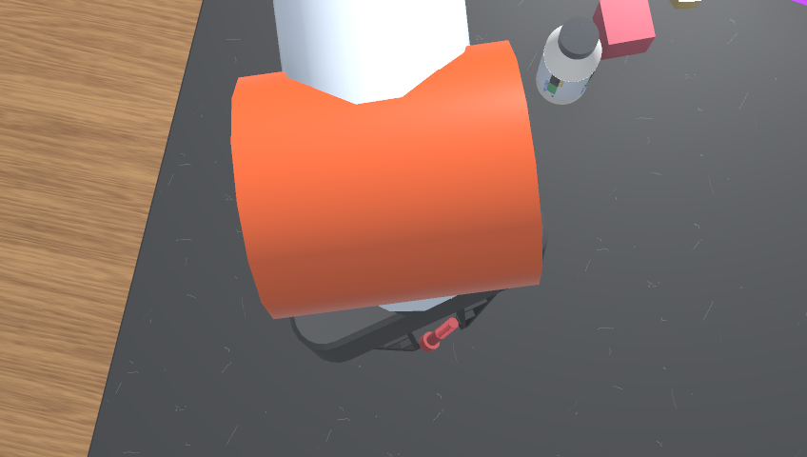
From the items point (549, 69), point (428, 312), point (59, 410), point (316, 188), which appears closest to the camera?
point (316, 188)

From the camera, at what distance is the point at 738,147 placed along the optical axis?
80.7 cm

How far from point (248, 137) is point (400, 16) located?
60 mm

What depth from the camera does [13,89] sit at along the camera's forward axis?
1.777 metres

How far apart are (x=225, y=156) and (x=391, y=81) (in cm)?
56.3

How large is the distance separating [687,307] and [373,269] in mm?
560

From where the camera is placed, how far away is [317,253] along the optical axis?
286mm

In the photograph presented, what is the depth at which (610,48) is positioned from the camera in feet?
2.605

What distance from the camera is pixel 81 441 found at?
65.95 inches

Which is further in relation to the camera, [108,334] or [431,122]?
[108,334]

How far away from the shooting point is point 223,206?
82.1cm

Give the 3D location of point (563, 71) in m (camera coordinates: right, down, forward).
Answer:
(0.128, -0.125, 0.739)

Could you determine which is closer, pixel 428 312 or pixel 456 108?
pixel 456 108

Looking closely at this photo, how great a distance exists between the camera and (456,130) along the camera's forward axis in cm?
28.1

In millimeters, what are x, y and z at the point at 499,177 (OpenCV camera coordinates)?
(29, -15, 279)

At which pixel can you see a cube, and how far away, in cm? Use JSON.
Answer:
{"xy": [623, 27], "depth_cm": 78.6}

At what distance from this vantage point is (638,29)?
2.576ft

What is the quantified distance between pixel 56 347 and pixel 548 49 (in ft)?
4.174

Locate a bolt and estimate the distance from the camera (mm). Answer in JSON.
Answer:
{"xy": [437, 335], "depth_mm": 609}
